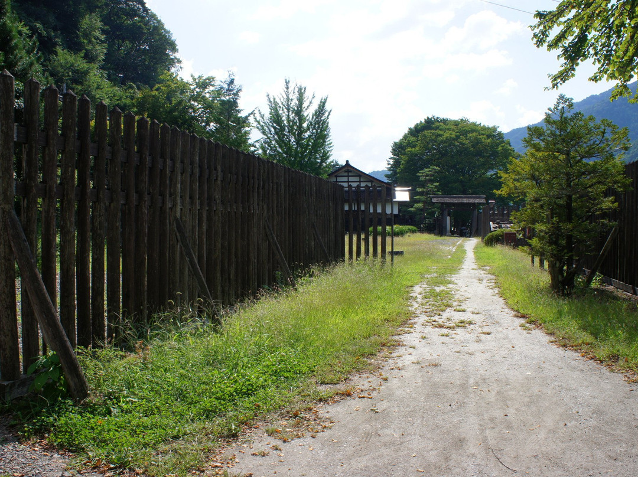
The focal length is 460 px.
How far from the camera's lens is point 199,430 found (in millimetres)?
3164

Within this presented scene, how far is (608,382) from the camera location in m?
4.20

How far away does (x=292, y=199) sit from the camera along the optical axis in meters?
9.20

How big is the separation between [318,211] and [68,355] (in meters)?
7.75

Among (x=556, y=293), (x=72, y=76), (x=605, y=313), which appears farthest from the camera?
(x=72, y=76)

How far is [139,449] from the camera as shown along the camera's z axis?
2.86m

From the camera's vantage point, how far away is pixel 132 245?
4770 mm

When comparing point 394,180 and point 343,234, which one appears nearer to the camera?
point 343,234

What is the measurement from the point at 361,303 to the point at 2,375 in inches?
194

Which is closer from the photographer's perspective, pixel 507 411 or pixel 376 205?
pixel 507 411

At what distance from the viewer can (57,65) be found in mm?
23922

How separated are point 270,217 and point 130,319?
376 centimetres

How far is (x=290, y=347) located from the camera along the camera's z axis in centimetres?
488

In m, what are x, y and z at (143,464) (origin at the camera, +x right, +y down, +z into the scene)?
(-1.04, 1.34, 2.71)

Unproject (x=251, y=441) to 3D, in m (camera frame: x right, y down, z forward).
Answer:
(-0.46, 1.38, 3.10)

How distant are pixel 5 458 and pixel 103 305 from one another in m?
1.72

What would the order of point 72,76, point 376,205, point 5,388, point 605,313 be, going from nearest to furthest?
1. point 5,388
2. point 605,313
3. point 376,205
4. point 72,76

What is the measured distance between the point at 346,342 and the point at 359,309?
63.2 inches

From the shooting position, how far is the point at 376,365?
15.5 ft

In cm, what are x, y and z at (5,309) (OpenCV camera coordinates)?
(-239, 54, 350)

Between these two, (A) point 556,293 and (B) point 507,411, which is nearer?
(B) point 507,411

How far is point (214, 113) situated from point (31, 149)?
1259 inches

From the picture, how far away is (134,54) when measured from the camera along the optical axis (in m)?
46.1
